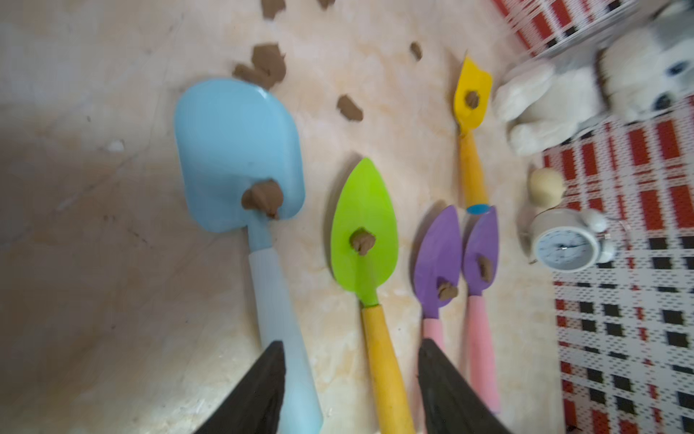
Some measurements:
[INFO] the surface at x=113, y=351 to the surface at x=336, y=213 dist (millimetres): 140
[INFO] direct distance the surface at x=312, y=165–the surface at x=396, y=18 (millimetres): 212
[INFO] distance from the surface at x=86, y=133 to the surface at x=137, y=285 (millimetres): 75
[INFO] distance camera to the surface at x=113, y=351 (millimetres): 117
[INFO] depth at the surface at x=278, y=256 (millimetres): 168
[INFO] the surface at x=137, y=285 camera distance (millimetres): 125
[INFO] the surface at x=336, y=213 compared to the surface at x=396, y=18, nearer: surface at x=336, y=213
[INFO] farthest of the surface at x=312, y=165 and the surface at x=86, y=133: surface at x=312, y=165
